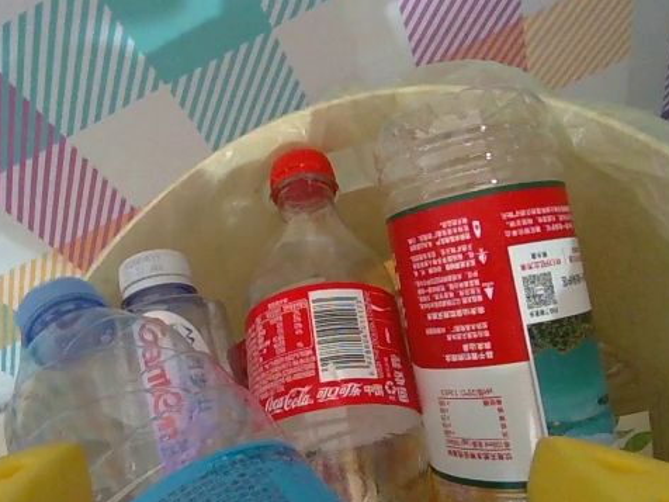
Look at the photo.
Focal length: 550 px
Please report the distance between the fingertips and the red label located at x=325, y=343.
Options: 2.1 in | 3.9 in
3.9 in
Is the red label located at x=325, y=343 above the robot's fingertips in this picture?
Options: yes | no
yes
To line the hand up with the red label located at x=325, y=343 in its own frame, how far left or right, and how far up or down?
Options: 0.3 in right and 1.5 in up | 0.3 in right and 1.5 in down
0.3 in right and 1.5 in down
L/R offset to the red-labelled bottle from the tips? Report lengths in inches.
0.4 in right
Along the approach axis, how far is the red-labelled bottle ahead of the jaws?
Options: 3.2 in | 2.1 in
3.2 in
